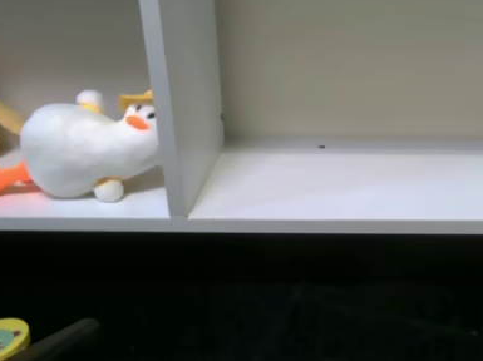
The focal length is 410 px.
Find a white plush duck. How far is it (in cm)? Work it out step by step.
Pixel: (88, 151)
Opposite edges: (58, 195), (59, 104)
Apparent span = √((59 − 58)² + (195 − 104)²) = 91 px
Physical span ≈ 7.4 cm
Distance from the camera = focal length × physical span / apparent span = 410 × 7.4 / 91 = 33.3 cm
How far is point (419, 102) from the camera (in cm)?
46.1
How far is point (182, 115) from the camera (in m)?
0.31
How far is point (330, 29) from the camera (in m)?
0.42
